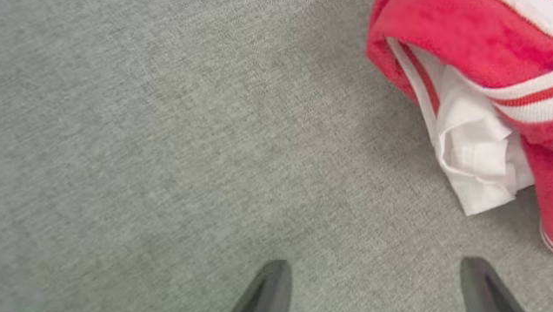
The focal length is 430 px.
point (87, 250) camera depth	161 millimeters
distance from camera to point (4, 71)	179 millimeters
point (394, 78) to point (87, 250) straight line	127 millimeters
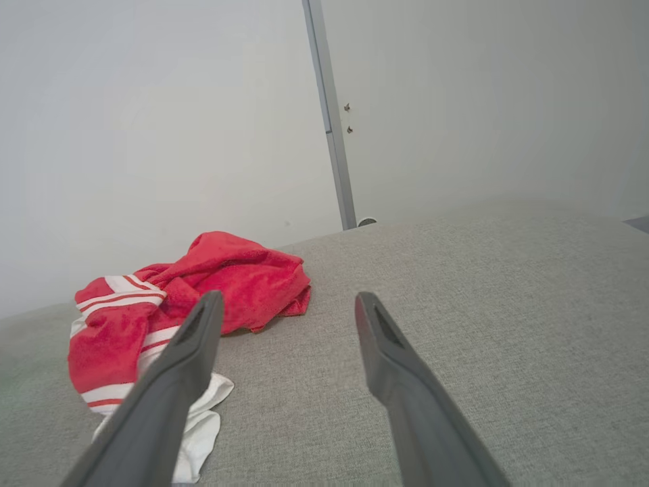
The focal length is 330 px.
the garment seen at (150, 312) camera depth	238 millimeters
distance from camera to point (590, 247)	314 millimeters
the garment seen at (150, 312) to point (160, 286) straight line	38 millimeters
